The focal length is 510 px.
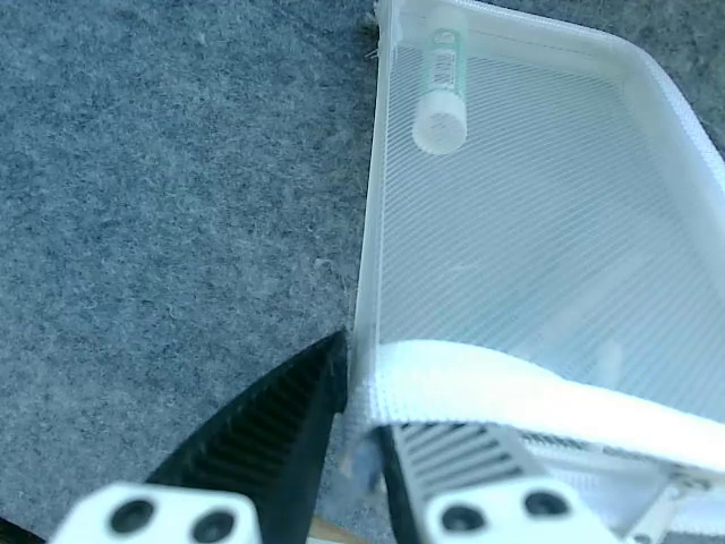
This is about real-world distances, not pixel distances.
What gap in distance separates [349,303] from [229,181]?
85mm

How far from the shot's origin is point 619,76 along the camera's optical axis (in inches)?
9.63

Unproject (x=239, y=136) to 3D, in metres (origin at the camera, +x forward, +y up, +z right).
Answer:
(0.251, 0.067, -0.060)

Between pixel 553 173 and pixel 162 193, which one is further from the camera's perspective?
pixel 162 193

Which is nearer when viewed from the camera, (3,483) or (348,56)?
(348,56)

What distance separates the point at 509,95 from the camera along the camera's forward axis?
23.0cm

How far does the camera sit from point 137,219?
25.7 cm

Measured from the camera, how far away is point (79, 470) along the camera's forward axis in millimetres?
276

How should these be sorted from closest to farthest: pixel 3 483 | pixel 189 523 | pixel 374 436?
pixel 189 523 → pixel 374 436 → pixel 3 483

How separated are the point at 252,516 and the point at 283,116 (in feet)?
0.693

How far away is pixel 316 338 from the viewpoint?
266 mm

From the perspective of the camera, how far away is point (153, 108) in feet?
0.818

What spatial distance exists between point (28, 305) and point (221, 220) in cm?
10.9

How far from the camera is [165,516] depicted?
7.0 centimetres

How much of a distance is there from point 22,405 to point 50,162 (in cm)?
12.8

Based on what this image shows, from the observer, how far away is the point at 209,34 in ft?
0.803

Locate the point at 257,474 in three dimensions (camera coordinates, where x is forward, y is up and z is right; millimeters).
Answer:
(85, -33, -17)
